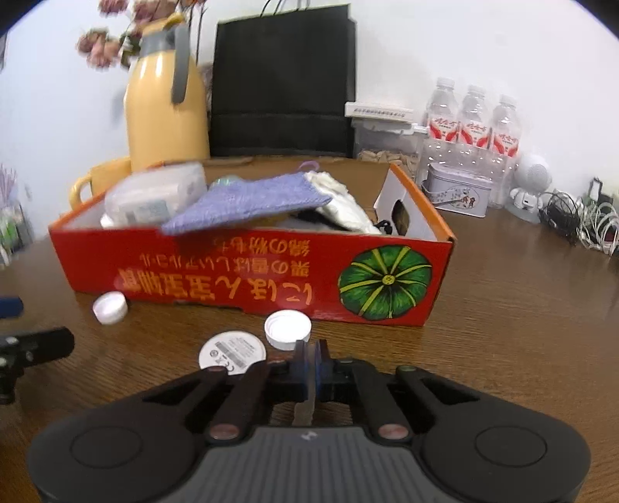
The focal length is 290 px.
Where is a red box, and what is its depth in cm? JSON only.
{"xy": [340, 276], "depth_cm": 17.6}
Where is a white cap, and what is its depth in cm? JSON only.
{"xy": [286, 327], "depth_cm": 18.2}
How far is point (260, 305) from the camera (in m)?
0.196
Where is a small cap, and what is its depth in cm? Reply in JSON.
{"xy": [445, 82], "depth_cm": 38.2}
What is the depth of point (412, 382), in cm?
7.8
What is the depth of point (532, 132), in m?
0.394
